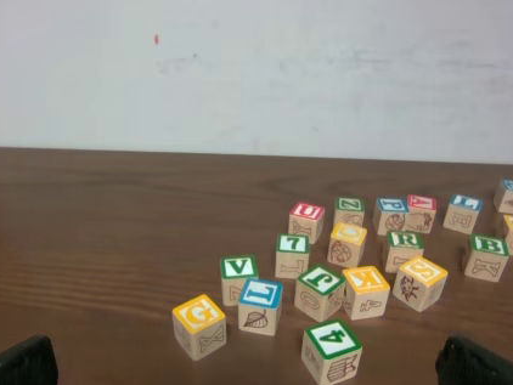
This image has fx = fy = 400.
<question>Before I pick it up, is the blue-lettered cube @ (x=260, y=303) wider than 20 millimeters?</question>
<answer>yes</answer>
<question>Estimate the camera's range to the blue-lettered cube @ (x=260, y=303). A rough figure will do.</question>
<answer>30 centimeters or so.</answer>
